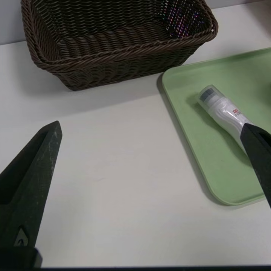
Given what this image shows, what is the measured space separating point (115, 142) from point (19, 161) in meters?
0.303

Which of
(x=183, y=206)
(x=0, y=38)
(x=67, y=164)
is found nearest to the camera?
(x=183, y=206)

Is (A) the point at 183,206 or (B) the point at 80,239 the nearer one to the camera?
(B) the point at 80,239

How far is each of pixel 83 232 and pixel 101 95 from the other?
23.6 centimetres

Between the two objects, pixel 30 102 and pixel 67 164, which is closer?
pixel 67 164

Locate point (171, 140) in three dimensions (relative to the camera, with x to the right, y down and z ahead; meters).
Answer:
(0.059, 0.007, 0.399)

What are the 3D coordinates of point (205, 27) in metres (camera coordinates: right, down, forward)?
(0.118, -0.184, 0.411)

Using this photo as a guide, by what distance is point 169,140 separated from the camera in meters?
0.399

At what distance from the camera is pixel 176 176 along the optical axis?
367mm

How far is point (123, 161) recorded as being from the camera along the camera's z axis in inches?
14.88

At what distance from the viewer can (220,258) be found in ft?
1.028

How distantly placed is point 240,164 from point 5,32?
0.504 m

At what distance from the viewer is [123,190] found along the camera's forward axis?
35.5 cm

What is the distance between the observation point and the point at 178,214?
340 millimetres

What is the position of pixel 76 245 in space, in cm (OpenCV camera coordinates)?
(-7.8, 14.5, 31.7)

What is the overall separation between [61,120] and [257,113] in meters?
0.342

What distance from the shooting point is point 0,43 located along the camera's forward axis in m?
0.500

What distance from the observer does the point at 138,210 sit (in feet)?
1.119

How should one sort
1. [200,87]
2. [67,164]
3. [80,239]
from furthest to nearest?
[200,87] > [67,164] > [80,239]

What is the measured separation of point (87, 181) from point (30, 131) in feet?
0.434

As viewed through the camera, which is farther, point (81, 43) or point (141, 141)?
point (81, 43)

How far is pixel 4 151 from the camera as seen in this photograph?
0.381 metres

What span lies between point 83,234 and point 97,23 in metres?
0.403
